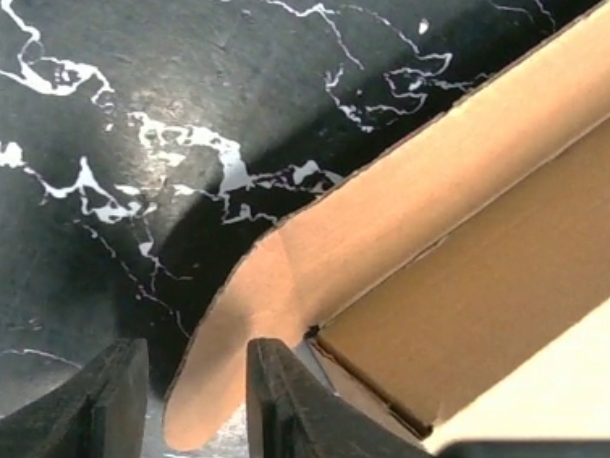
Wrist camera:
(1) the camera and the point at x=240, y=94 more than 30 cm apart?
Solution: no
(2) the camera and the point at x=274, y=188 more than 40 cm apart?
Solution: no
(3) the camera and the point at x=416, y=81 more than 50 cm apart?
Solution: no
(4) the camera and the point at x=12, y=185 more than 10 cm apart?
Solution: yes
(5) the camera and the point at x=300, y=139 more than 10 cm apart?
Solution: yes
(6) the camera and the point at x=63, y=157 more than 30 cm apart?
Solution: no
